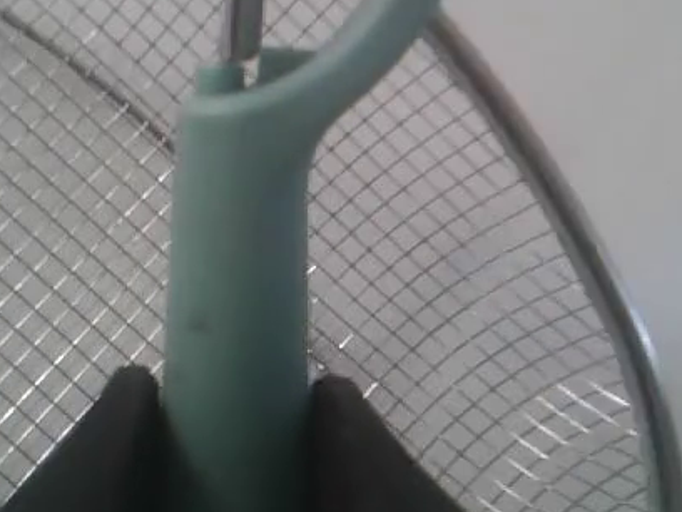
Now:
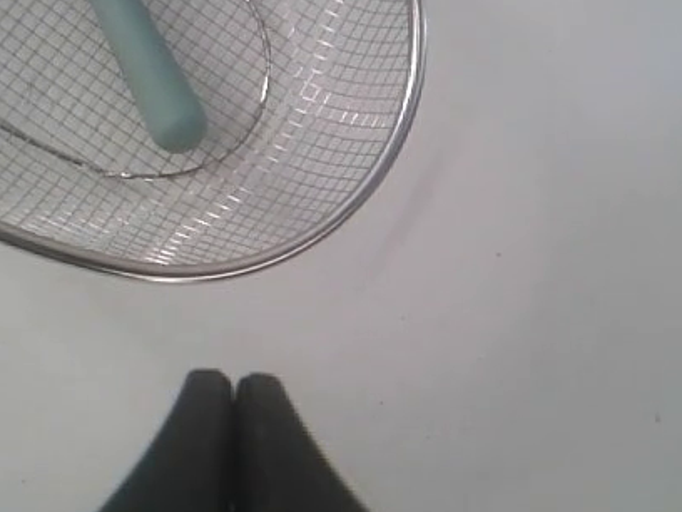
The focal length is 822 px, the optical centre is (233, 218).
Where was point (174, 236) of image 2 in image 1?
out of view
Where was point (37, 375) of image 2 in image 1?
out of view
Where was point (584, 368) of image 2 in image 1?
out of view
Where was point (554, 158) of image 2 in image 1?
out of view
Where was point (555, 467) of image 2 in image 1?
out of view
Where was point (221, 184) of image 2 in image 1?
out of view
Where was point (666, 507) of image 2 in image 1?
out of view
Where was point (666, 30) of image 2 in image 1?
out of view
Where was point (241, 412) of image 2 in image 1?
on the gripper
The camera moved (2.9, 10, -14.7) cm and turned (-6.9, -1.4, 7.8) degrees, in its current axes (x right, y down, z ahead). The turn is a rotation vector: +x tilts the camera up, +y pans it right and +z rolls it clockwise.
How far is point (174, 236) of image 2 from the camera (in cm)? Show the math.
Match in image 1: out of view, so can't triangulate
Depth by eye ≈ 32.3 cm
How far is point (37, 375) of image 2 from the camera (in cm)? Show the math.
Match in image 1: out of view, so can't triangulate
Depth by eye ≈ 33.7 cm
